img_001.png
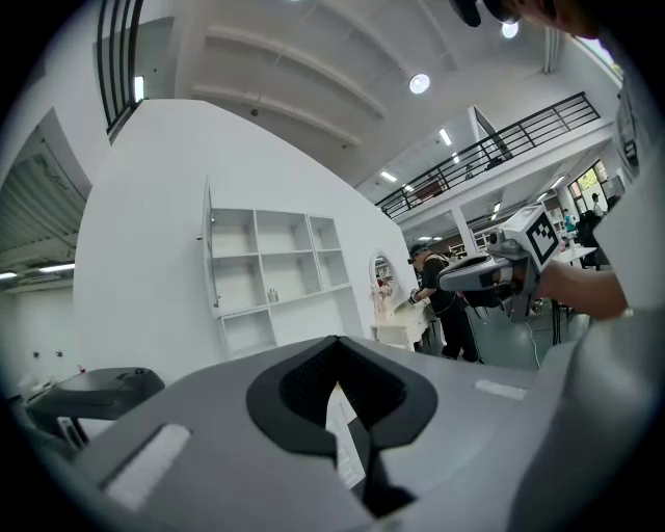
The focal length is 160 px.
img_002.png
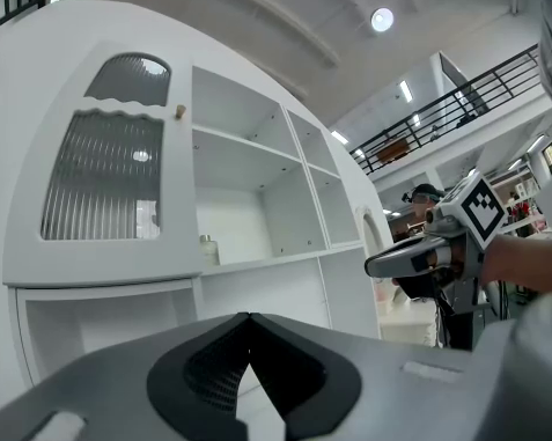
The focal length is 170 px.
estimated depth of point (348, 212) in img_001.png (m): 1.92
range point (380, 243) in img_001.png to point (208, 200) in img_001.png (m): 2.04
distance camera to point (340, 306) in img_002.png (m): 0.77
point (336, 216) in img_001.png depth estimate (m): 1.75
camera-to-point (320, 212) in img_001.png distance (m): 1.62
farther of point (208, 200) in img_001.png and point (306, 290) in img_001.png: point (306, 290) in img_001.png
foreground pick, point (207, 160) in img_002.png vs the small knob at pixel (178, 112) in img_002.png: small knob at pixel (178, 112) in img_002.png
